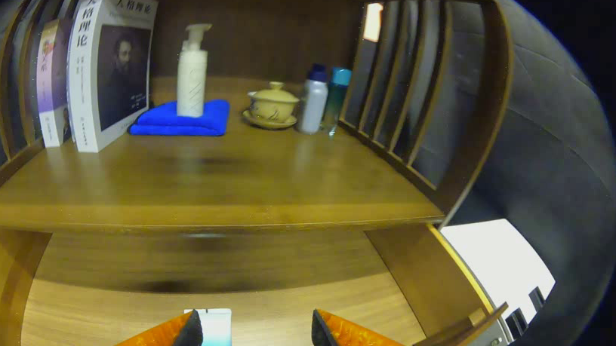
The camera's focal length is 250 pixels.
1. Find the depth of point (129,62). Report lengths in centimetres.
24.9
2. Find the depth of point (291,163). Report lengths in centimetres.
28.8
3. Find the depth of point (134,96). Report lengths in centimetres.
29.2
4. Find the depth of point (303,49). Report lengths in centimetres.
43.8
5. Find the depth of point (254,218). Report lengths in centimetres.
18.2
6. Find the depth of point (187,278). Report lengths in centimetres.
21.9
